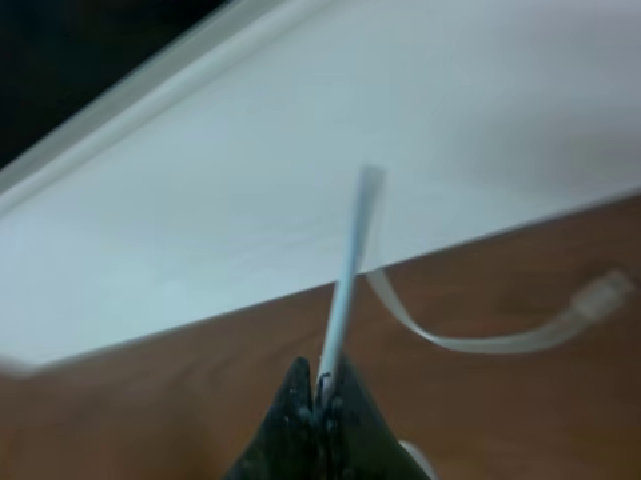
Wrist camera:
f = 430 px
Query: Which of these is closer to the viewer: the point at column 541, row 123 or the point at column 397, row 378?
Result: The point at column 541, row 123 and the point at column 397, row 378 differ in depth, and the closer of them is the point at column 541, row 123.
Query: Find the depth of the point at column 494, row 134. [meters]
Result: The point at column 494, row 134 has a depth from the camera of 0.402 m.
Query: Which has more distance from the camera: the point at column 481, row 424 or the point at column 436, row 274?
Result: Ranking the point at column 436, row 274 and the point at column 481, row 424 by depth, the farther comes out as the point at column 436, row 274.
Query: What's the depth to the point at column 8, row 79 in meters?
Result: The point at column 8, row 79 sits 0.558 m from the camera.
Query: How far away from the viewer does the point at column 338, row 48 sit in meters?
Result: The estimated depth of the point at column 338, row 48 from the camera is 0.338 m.
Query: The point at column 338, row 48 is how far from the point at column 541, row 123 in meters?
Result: distance from the point at column 541, row 123 to the point at column 338, row 48 is roughly 0.197 m
